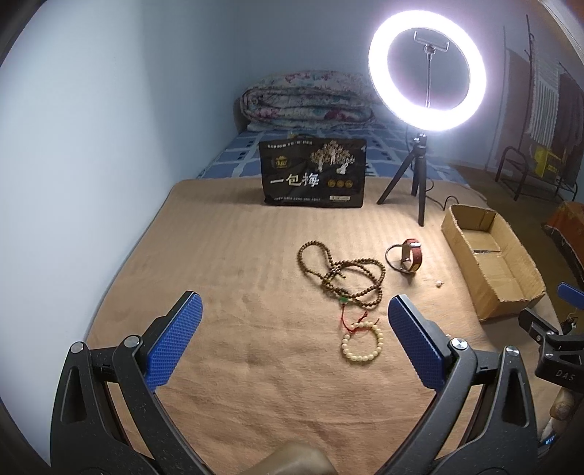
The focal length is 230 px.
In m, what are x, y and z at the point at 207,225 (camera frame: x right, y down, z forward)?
(-0.190, -0.011, 0.477)

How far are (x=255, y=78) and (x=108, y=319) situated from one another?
5.032 feet

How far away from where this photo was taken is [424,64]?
0.294m

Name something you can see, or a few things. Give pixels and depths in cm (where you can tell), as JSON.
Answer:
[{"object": "cream bracelet", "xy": [362, 342]}, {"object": "brown beads", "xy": [343, 274], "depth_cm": 36.3}]

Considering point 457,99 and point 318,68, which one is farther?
point 318,68

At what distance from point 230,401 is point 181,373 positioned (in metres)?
0.080

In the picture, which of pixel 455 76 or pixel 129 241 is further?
pixel 129 241

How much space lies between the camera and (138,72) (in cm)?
34.7

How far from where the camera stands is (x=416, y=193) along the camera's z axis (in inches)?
21.49

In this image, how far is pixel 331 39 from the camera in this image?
3.474 feet

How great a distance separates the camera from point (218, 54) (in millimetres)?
742

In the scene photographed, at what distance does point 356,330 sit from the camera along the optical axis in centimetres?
28.0

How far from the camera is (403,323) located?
8.8 centimetres

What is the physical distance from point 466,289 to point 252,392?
0.382 metres

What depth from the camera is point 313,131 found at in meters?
1.075

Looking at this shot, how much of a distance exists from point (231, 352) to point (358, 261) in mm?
253

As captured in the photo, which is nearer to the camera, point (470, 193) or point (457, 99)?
point (457, 99)

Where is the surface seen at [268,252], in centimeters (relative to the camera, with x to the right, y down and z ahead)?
(-4.4, 4.0, 41.1)
